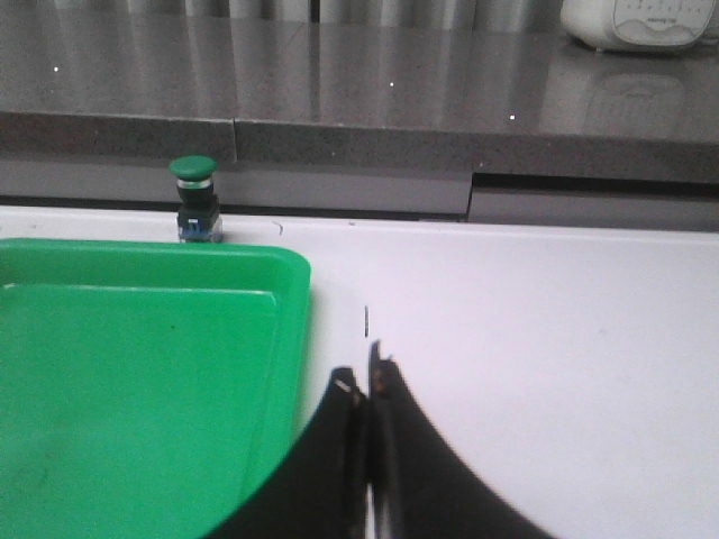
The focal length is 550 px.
The distance separating the green tray at pixel x=151, y=356 from the fingertips is 0.28 m.
The green button at pixel x=191, y=167 is positioned to the gripper's left.
